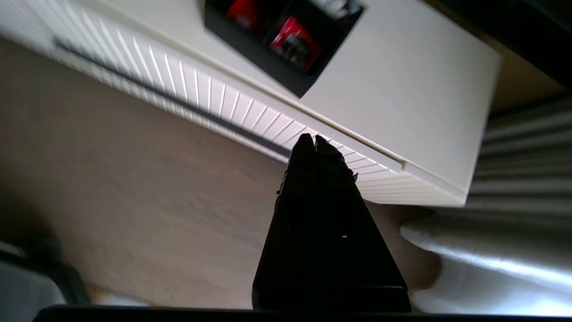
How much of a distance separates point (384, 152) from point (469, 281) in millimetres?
613

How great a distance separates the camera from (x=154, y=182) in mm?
759

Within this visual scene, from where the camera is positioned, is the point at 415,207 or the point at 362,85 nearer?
the point at 362,85

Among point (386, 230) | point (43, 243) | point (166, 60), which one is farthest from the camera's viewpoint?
point (386, 230)

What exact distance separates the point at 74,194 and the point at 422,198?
808 millimetres

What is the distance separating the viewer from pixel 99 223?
0.712 meters

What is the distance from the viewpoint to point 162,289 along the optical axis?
2.355 ft

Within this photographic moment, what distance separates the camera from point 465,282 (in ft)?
2.692

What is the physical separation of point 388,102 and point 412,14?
17.0 cm

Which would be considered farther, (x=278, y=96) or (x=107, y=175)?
(x=107, y=175)

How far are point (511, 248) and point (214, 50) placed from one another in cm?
72.4

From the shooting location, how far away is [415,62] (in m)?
0.482

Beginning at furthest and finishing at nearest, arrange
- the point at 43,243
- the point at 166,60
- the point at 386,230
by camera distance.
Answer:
the point at 386,230, the point at 43,243, the point at 166,60

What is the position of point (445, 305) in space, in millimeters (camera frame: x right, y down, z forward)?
(456, 414, 826)

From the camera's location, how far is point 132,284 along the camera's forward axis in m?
0.704

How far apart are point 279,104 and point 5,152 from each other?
72.7 cm

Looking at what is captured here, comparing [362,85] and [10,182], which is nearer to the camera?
[362,85]

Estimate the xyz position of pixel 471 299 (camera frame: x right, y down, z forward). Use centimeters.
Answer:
(50.0, 37.3, 77.5)

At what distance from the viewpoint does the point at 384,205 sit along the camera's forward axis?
91.3 centimetres

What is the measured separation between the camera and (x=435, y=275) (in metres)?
0.911

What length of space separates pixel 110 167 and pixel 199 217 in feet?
0.855

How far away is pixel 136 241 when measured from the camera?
725 millimetres

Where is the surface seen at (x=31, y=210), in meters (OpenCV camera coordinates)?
(-0.614, 0.116, 0.683)
